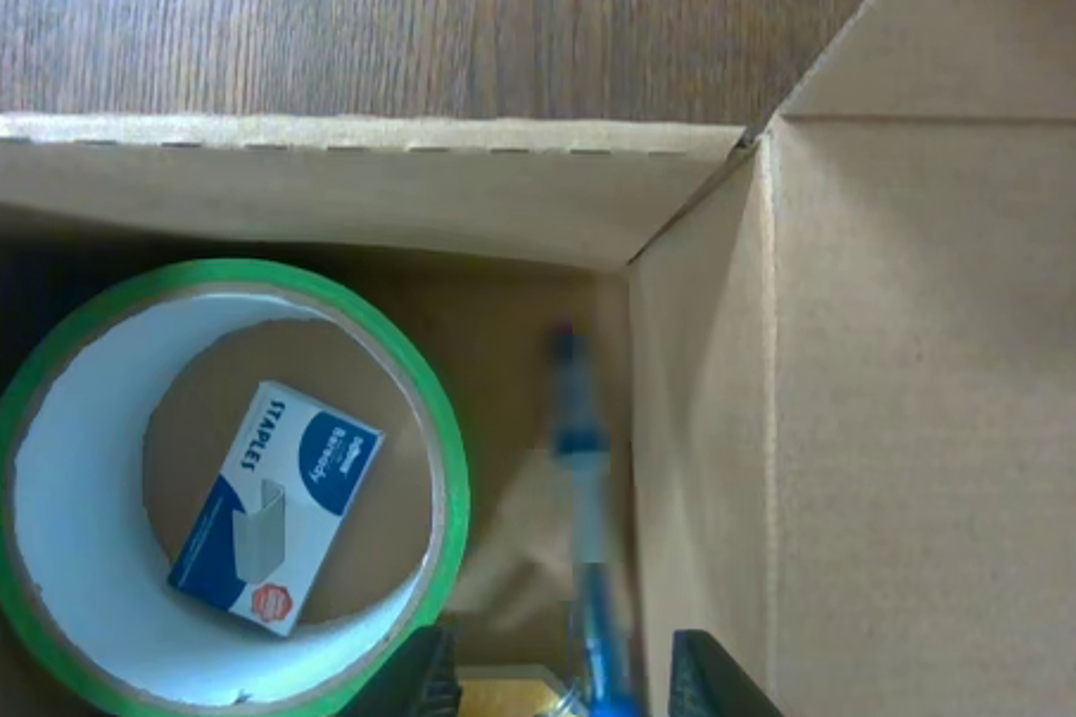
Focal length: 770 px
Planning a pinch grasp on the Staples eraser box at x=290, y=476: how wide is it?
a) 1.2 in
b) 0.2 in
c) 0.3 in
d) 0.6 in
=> a)
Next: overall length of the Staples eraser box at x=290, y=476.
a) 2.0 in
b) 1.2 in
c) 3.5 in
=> a)
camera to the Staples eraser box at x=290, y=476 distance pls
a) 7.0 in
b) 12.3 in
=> a)
